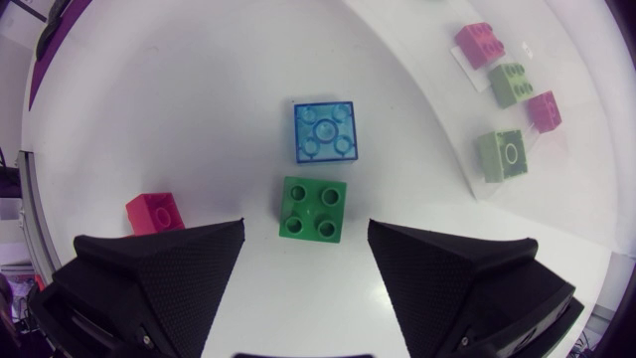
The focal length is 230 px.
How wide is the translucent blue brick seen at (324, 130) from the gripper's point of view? Approximately 31 mm.
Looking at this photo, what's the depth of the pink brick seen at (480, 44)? It's 111 mm away.
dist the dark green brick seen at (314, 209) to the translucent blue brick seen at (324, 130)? Estimated: 40 mm.
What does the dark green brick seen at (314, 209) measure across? Approximately 31 mm.
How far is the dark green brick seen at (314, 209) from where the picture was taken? Maybe 111 mm.
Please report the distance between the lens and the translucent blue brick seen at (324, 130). Roughly 115 mm from the viewpoint.
